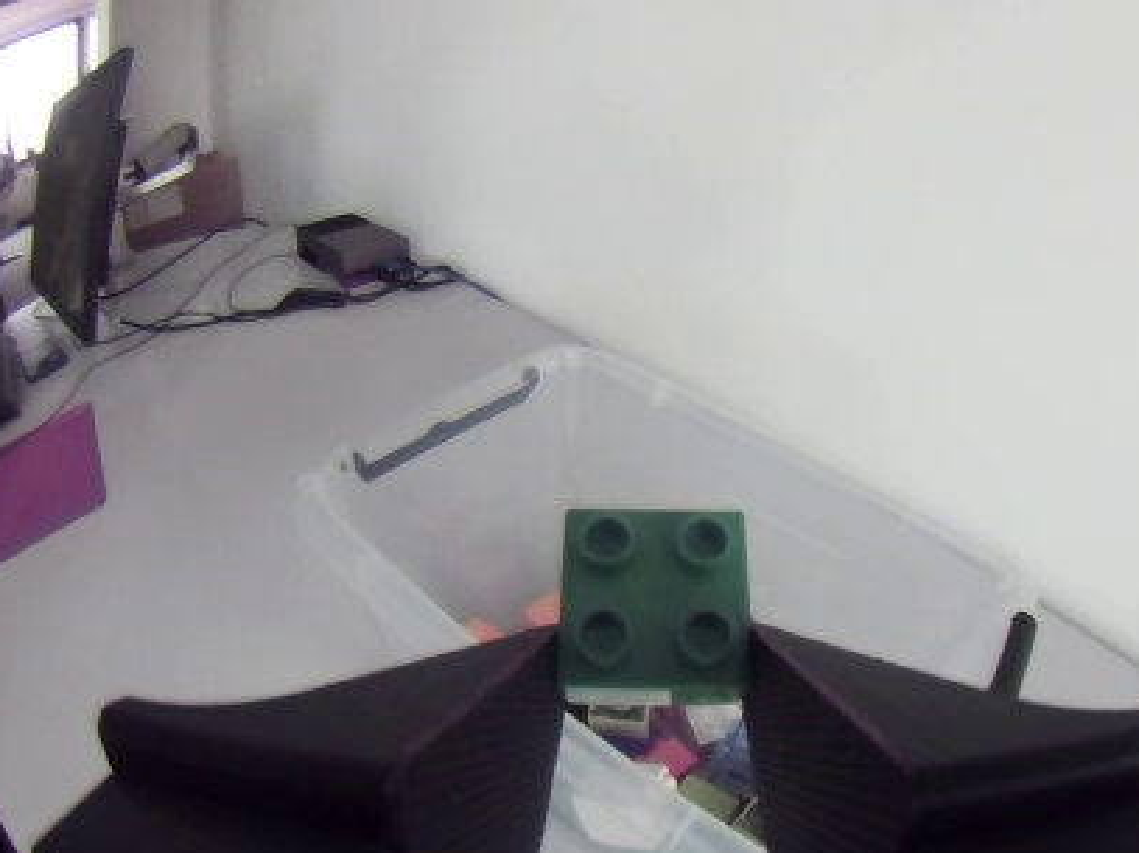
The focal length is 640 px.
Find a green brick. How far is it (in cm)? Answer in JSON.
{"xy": [653, 605], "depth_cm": 10.3}
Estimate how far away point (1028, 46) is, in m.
0.323
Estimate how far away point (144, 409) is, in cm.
55.3
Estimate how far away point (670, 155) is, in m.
0.576
